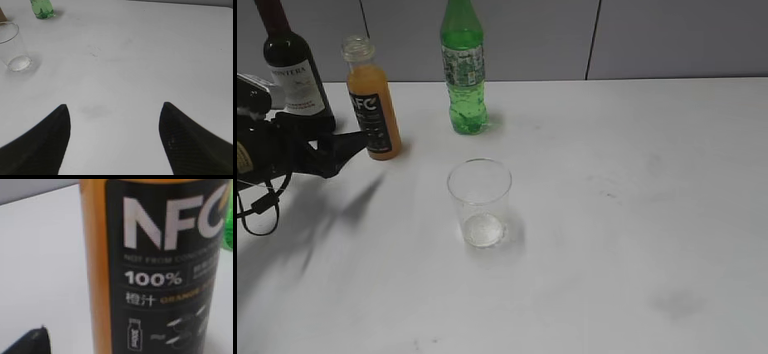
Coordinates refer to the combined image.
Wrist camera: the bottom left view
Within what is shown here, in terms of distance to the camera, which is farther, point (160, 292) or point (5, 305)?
point (5, 305)

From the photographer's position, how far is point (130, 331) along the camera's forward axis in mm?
149

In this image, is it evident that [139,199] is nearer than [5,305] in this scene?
Yes

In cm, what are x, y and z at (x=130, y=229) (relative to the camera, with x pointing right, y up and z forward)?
(0.4, 1.1, 12.2)

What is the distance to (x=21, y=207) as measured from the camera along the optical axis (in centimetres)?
32.9

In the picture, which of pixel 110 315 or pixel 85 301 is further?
pixel 85 301

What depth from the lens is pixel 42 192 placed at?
0.355m

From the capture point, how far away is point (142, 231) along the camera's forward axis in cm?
12.1

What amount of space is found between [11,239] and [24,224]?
2.0 centimetres

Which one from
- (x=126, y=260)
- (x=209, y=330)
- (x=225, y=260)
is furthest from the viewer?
(x=225, y=260)

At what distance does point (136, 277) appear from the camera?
0.435 feet

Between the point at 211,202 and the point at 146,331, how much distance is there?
5.6 centimetres

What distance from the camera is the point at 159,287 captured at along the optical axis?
0.439ft

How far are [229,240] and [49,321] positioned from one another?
0.442ft

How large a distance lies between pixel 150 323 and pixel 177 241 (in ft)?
0.122

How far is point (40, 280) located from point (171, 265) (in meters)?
0.146

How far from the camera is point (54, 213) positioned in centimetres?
31.8

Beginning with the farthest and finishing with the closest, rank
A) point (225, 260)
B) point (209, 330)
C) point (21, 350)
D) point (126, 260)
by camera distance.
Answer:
point (225, 260), point (209, 330), point (126, 260), point (21, 350)

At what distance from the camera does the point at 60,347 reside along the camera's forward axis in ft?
0.704

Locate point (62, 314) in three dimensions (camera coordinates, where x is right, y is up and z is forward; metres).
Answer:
(-0.031, -0.028, 0.233)

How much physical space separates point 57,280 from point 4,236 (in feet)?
0.228

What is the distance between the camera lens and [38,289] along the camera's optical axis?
0.824 feet

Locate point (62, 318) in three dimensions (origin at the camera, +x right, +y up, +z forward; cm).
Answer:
(-3.1, -3.0, 23.0)
